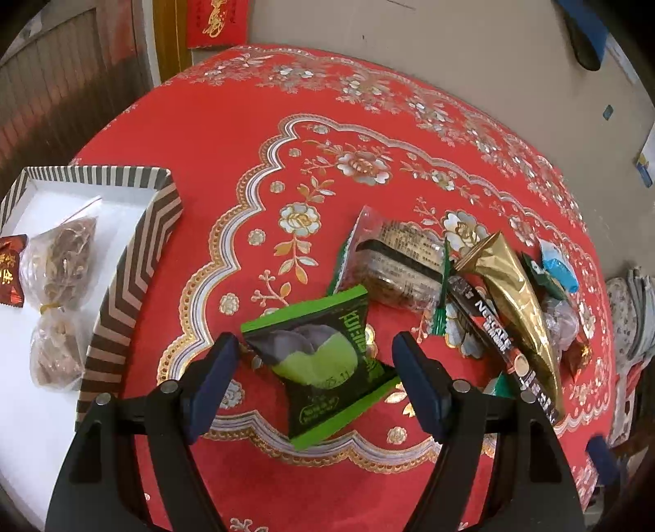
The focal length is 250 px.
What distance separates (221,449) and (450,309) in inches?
6.40

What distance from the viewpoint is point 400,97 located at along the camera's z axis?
0.300 metres

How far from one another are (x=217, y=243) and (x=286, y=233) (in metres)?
0.044

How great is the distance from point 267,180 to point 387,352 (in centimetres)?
14.1

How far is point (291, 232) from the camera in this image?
158mm

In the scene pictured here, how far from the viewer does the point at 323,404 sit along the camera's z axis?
0.094m

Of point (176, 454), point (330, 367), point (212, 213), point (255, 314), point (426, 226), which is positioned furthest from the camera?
point (426, 226)

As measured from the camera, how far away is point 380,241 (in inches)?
5.37

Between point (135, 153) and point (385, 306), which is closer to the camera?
point (385, 306)

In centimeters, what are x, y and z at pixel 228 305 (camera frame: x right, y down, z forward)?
(-4.7, 2.0, 13.1)

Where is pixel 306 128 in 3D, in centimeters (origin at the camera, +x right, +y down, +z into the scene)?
(-0.9, -13.4, 21.4)

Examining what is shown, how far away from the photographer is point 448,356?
0.451 ft

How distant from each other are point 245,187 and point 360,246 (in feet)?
0.304

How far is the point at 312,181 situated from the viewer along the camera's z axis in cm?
18.2

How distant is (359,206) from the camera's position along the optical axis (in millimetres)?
178

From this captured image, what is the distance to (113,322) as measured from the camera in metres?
0.091

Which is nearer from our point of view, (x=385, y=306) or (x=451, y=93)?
(x=385, y=306)
